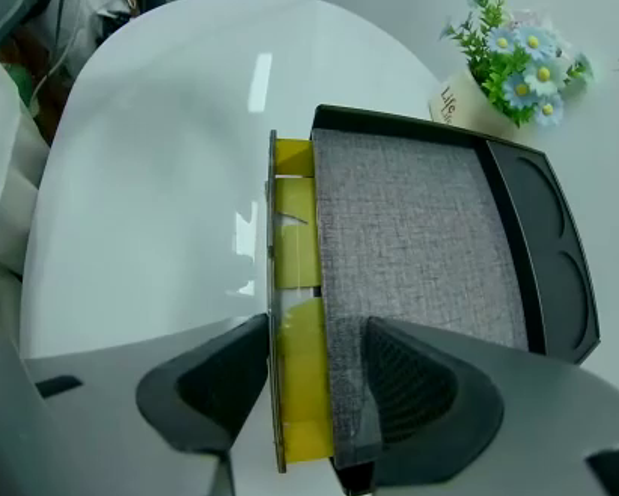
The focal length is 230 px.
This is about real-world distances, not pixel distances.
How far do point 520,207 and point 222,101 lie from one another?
29.8cm

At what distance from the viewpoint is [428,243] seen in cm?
13.0

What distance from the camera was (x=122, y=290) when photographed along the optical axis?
0.151m

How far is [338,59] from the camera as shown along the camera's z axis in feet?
0.840

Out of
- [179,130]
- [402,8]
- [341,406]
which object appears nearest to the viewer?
[341,406]

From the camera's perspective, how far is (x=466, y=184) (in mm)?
148

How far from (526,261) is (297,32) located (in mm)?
417

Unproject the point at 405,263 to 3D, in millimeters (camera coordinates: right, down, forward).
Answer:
(55, 10, 125)

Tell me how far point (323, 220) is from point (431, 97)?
0.945 feet

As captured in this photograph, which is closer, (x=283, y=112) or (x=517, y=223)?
(x=517, y=223)

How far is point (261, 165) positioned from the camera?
19.3 cm

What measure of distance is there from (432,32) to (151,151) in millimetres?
593

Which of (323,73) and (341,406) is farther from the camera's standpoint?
(323,73)

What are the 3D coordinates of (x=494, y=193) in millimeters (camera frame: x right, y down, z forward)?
(149, -39, 147)

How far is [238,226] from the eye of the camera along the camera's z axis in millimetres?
177

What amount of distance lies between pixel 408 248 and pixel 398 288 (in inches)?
1.00

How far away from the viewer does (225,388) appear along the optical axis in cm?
7.3

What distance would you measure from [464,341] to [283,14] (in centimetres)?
49.8

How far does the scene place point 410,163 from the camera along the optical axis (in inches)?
5.69

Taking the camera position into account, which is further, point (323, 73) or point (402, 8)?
point (402, 8)

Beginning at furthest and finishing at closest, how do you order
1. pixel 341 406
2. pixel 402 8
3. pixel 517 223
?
pixel 402 8 > pixel 517 223 > pixel 341 406

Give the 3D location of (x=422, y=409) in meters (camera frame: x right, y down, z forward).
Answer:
(0.036, 0.055, 0.065)

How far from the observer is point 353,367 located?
0.385ft
